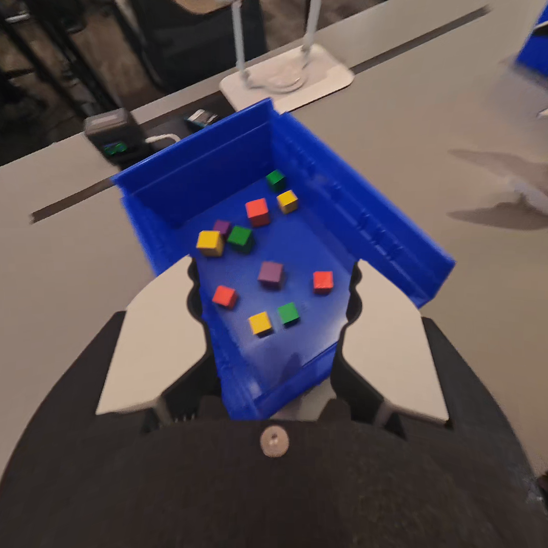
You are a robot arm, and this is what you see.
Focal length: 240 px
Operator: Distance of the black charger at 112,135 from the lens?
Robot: 38.5 cm
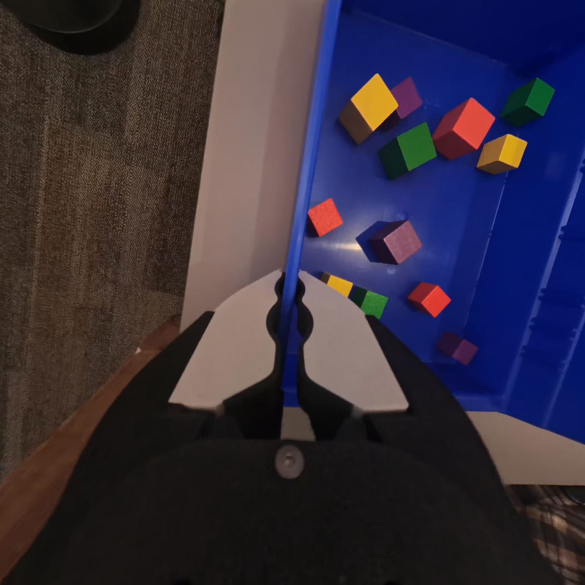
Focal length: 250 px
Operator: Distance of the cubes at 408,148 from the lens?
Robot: 17.2 cm
